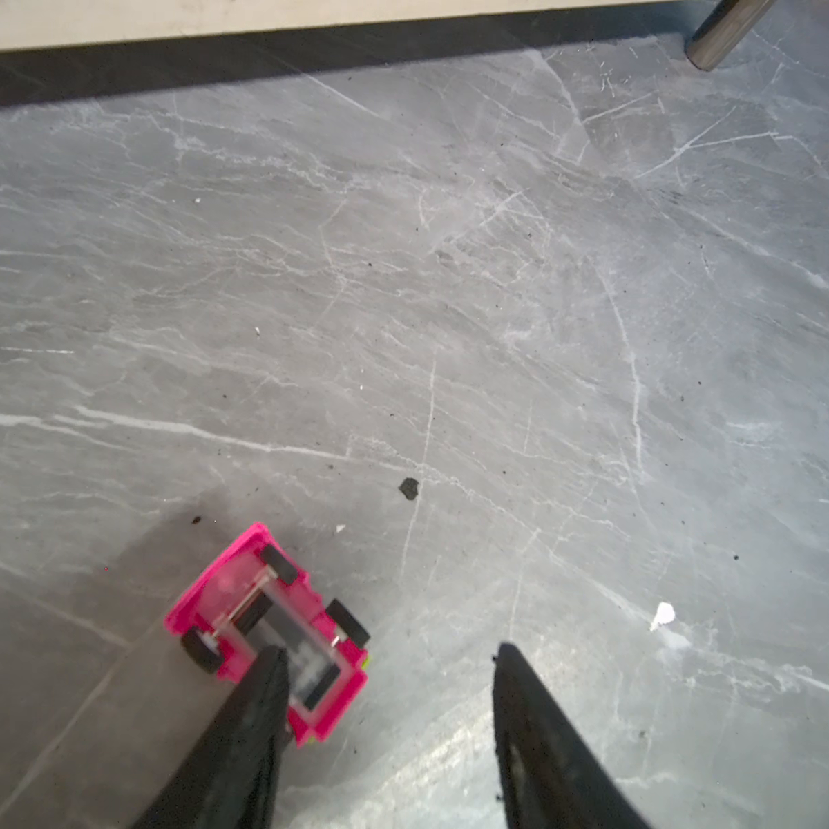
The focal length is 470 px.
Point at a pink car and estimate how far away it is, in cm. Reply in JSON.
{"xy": [249, 606], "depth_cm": 11.2}
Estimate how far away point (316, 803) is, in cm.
13.0
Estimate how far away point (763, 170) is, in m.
0.281
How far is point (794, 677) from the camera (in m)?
0.185
